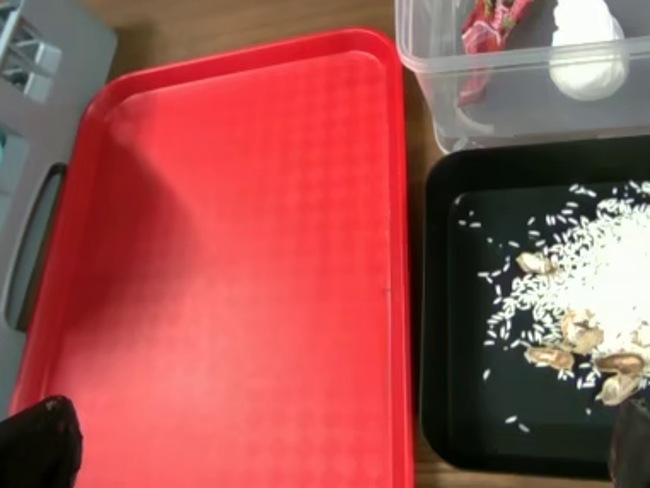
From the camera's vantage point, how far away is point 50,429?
0.09m

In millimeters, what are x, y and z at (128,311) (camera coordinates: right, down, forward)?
(-150, 51, 433)

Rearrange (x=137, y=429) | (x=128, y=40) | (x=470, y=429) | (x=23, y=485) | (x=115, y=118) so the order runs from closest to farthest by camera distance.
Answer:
(x=23, y=485) → (x=470, y=429) → (x=137, y=429) → (x=115, y=118) → (x=128, y=40)

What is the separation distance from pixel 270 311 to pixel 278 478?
0.11 m

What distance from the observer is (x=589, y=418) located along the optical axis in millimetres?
304

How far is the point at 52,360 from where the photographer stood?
1.445ft

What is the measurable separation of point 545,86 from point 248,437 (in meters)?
0.28

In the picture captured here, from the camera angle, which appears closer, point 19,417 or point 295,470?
point 19,417

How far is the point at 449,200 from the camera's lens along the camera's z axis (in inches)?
14.59

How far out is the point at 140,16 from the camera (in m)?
0.56

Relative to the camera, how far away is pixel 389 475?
330 millimetres

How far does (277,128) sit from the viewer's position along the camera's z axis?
17.64 inches

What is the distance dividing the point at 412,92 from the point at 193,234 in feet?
0.66

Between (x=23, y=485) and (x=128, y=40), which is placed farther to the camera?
(x=128, y=40)

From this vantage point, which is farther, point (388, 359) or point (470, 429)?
point (388, 359)

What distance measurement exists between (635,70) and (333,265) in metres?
0.22

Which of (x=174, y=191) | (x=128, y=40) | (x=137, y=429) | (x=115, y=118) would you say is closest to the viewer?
(x=137, y=429)

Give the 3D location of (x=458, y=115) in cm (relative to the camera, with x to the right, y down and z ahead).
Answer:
(8.6, -8.3, 35.0)

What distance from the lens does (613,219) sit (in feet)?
1.10

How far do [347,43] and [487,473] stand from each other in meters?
0.33

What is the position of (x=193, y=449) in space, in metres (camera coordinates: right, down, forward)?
(-0.087, 0.136, 0.376)

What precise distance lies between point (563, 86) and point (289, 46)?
24.2 cm

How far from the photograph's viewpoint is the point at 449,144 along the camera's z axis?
1.267 ft
